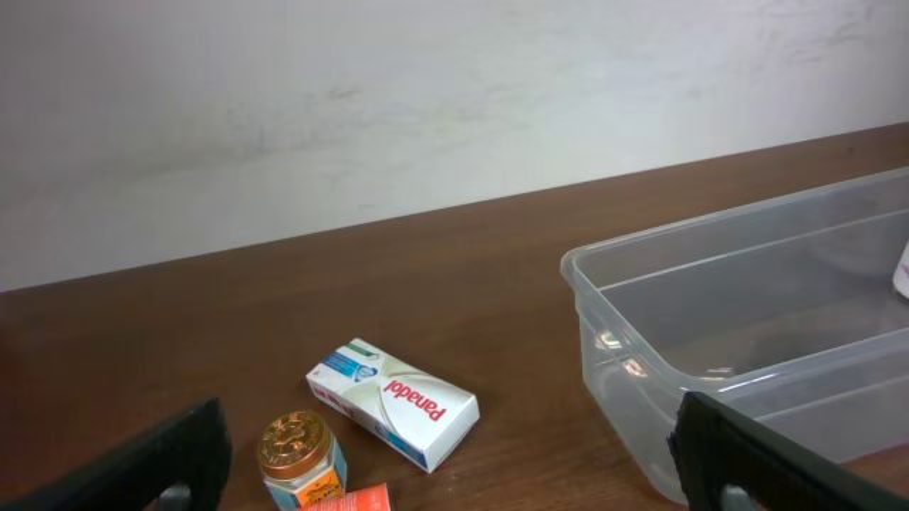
State the lateral offset of the container at x=301, y=456 with respect to the gripper tips.
8.0 centimeters to the left.
How big a vertical shift, in the gripper's frame, aims the gripper at the container at x=301, y=456?
12.7 centimeters down.
How far to go forward till I'm level with the container at x=301, y=456?
9.9 centimeters.
